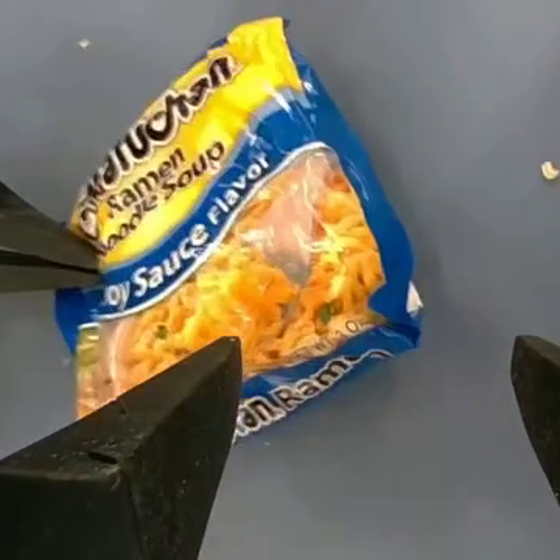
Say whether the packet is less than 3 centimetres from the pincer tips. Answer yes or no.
No.
